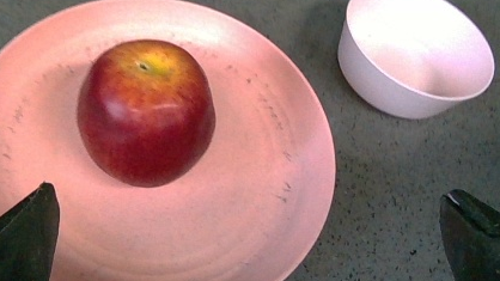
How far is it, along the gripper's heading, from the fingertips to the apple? 5.0 in or so.
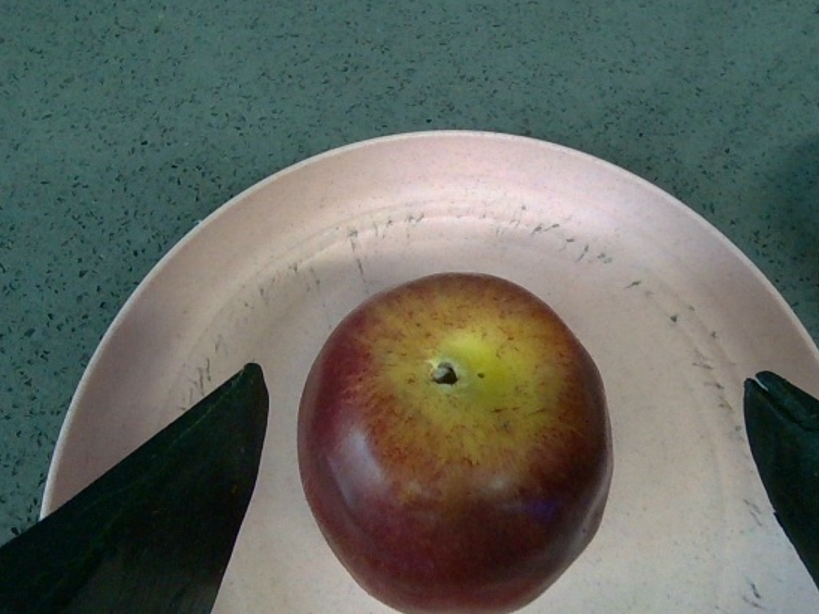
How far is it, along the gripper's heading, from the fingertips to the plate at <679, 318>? 3.7 in or so.
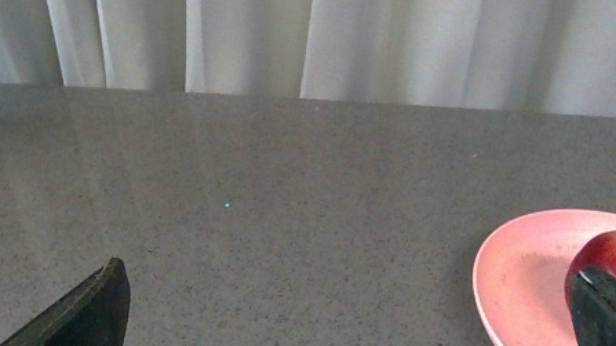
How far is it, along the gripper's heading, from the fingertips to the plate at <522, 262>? 10.8 in or so.
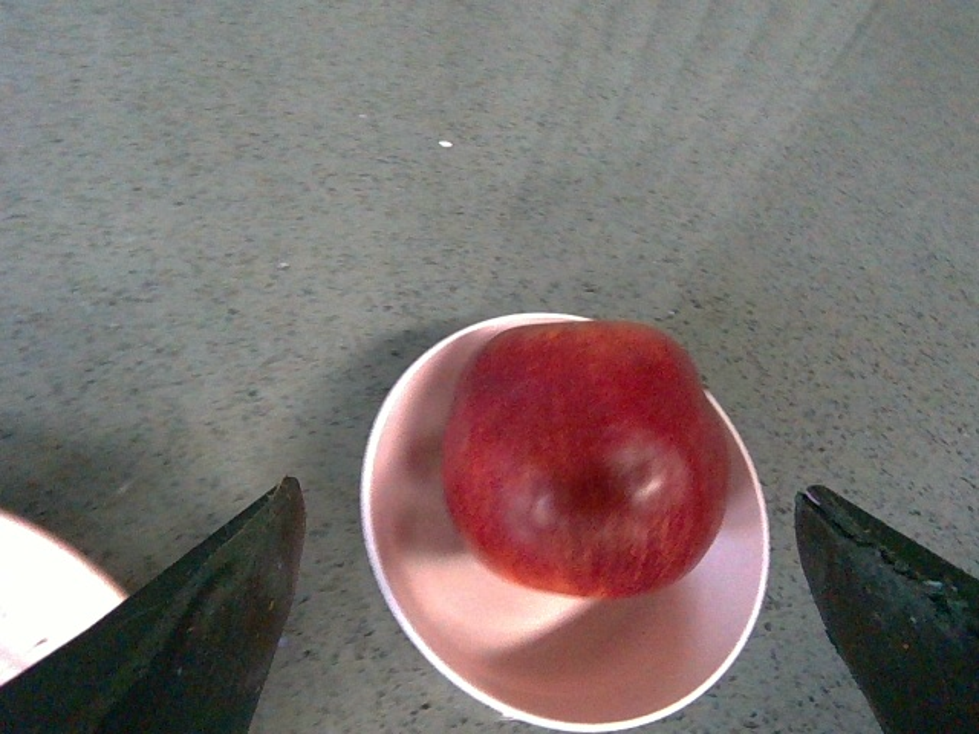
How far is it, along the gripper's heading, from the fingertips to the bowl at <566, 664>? 1.3 in or so.
